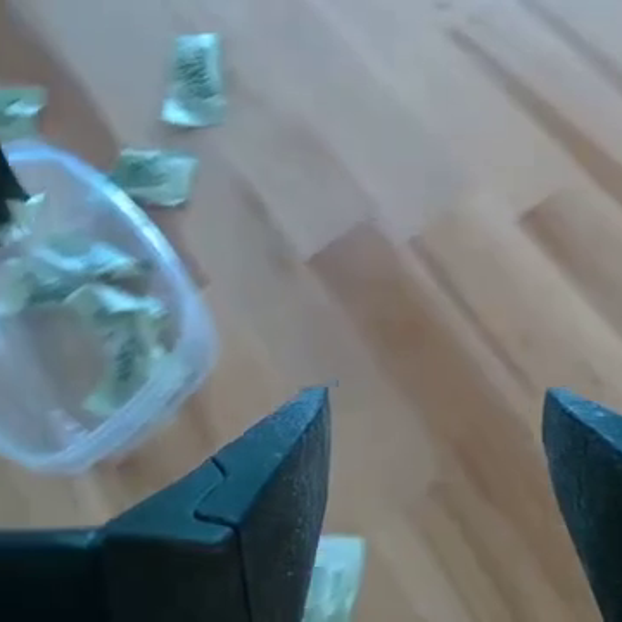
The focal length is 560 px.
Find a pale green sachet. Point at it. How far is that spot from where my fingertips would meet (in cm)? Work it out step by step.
Where the fingertips would meet: at (444, 408), depth: about 10.9 cm
Pale green sachet: at (196, 104), depth: about 30.1 cm
Forward = object depth - fingertip depth = 30.1 - 10.9 = 19.2 cm
Right of the fingertips: about -11.5 cm
Down from the fingertips: about -13.1 cm
Total distance = sqrt(forward^2 + right^2 + down^2) = sqrt(19.2^2 + (-11.5)^2 + (-13.1)^2) = 25.9 cm
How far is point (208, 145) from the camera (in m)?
0.296
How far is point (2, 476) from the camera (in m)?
0.249
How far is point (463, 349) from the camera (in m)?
0.247
